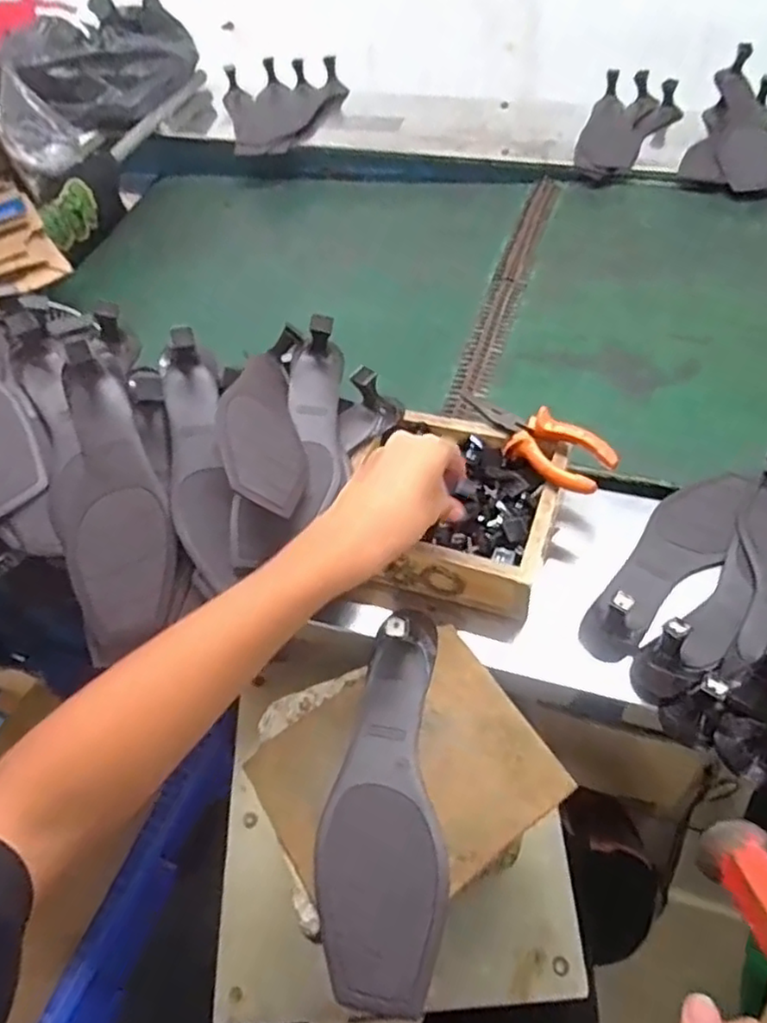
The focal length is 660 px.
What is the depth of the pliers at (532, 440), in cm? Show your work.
Edge pixels: (473, 395), (608, 469)
True size across the view ≈ 13.3 cm
Size in the image = sqrt((608 - 473)^2 + (469 - 395)^2) = 154 px
Distance from the camera = focal length * true size / size in the image = 660 * 13.3 / 154 = 57.0 cm
